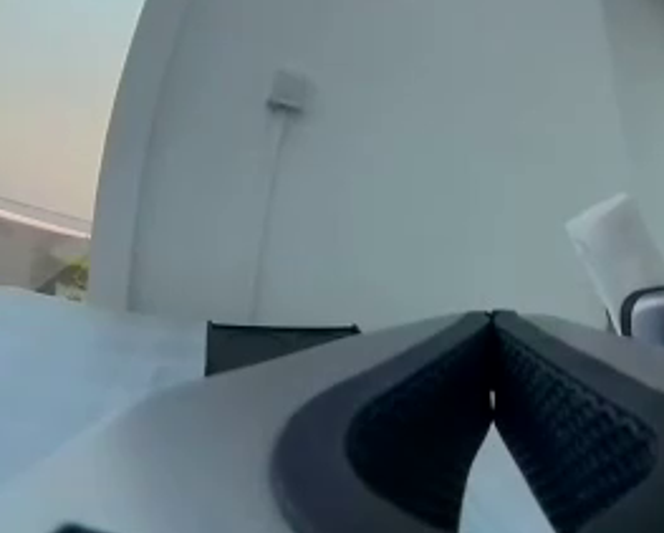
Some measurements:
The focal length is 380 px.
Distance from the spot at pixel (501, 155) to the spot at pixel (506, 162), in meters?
0.034 m

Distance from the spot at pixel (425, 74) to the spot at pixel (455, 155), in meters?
0.253 m

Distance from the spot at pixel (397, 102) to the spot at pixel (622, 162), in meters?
1.008 m

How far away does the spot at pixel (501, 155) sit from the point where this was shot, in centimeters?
105.7 cm

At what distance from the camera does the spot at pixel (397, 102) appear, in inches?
37.4 in

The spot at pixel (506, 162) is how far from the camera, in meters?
1.071 m

